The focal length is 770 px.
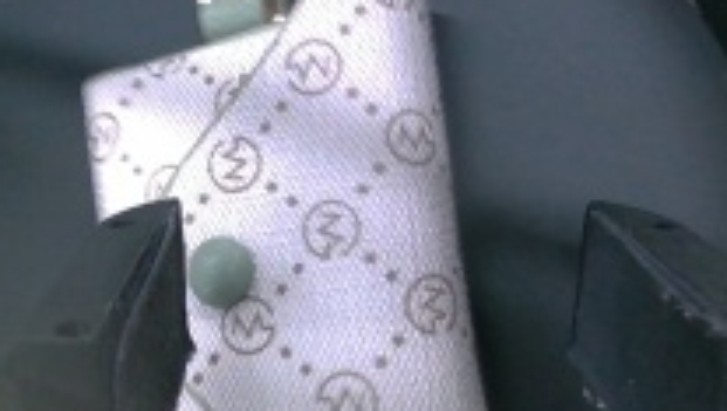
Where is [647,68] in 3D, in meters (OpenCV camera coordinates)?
(0.045, -0.022, 0.124)

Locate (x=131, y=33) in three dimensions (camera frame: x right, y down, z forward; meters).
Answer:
(-0.047, -0.035, 0.153)

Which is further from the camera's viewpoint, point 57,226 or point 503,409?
point 57,226

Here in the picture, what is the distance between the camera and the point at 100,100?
132 millimetres

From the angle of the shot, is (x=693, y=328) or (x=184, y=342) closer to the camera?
(x=693, y=328)

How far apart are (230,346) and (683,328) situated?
0.063 meters

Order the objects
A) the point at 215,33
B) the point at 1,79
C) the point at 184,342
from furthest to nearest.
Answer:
the point at 1,79
the point at 215,33
the point at 184,342

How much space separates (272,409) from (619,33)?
80 mm

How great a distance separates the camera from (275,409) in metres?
0.110

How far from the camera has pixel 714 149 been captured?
12.0 cm

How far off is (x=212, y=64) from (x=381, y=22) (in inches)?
1.11

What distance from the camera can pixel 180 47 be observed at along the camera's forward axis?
5.87 inches

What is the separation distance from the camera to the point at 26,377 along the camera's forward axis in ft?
0.208

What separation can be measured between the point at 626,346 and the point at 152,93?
0.083 meters

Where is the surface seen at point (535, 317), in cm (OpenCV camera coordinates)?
(2.8, 1.8, 12.6)

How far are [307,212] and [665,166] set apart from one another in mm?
57

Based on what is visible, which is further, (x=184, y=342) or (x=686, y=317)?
(x=184, y=342)

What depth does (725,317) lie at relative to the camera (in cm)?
7.2

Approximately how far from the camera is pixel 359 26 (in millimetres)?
116

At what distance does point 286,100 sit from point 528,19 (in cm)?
4.4

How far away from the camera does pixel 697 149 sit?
121 mm

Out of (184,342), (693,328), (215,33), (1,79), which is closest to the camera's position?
(693,328)

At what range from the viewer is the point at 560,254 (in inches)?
4.94
